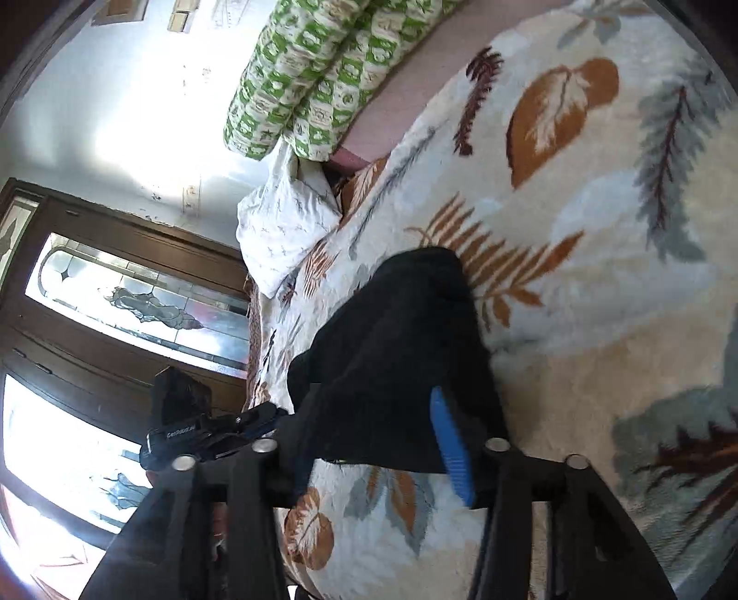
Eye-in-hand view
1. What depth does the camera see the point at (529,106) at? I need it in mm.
176
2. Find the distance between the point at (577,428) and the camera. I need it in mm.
103
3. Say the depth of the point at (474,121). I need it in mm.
245
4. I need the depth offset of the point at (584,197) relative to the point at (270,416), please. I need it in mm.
-138
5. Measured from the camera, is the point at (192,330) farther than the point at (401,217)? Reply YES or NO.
YES
